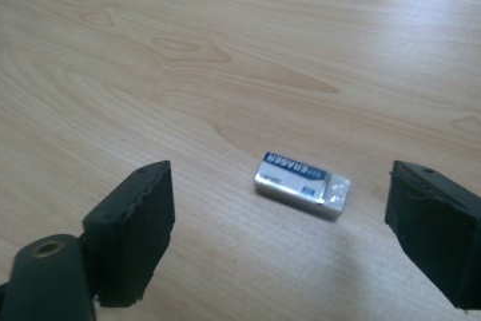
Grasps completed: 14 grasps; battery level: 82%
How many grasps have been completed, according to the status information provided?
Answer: A total of 14 grasps have been completed.
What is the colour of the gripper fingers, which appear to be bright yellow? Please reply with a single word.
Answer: Black
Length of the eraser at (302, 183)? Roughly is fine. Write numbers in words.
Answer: Forty-three millimetres
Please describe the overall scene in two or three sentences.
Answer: A small eraser in a printed sleeve lies on a surface with a light wood grain. Two dark gripper fingers extend into view from the left and right sides. No other loose items are visible on the surface.
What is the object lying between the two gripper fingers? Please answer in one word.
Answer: Eraser
